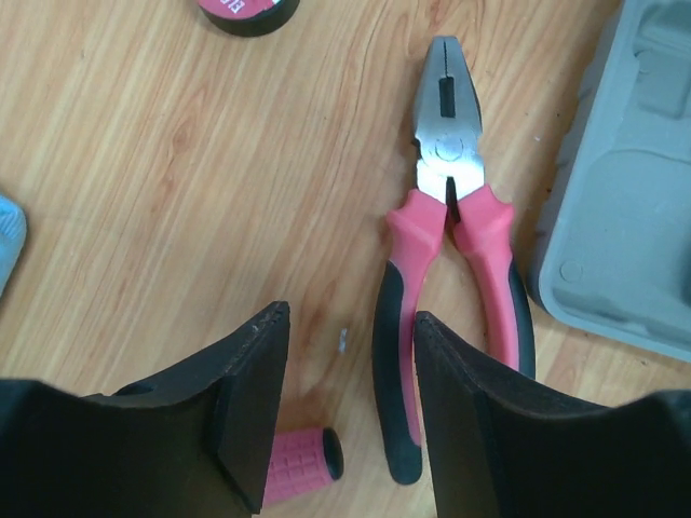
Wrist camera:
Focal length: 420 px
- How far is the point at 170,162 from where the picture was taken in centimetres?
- 16 centimeters.
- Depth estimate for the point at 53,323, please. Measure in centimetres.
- 17 centimeters.
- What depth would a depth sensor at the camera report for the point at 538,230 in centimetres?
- 15 centimeters.
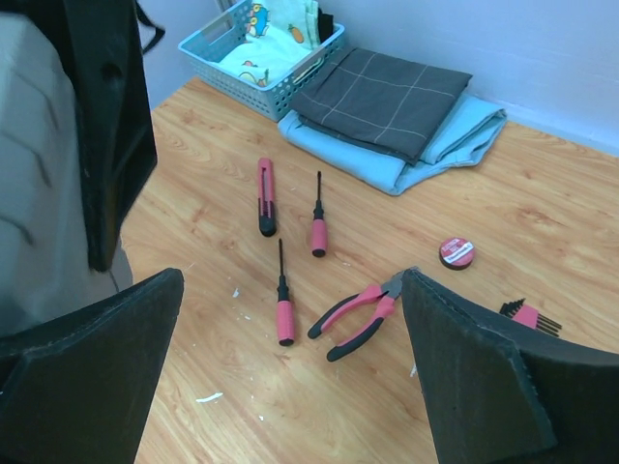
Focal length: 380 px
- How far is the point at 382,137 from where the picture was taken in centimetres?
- 57 centimeters.
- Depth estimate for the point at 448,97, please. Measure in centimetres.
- 58 centimeters.
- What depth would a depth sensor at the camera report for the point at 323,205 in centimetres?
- 58 centimeters.
